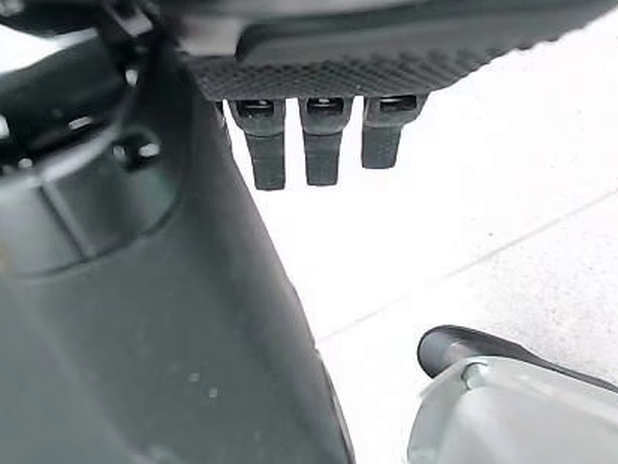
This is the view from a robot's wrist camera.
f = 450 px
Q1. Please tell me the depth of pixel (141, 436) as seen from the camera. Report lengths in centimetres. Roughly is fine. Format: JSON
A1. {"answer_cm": 7}

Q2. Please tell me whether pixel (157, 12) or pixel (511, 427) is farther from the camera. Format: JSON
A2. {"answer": "pixel (511, 427)"}

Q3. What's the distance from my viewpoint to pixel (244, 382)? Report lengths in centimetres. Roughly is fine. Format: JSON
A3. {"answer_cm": 7}

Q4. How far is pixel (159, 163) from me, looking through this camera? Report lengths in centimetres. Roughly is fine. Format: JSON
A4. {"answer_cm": 5}

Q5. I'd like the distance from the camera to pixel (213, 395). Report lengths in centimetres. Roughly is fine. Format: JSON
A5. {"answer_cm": 7}

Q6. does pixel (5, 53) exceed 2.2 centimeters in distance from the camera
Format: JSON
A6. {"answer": true}

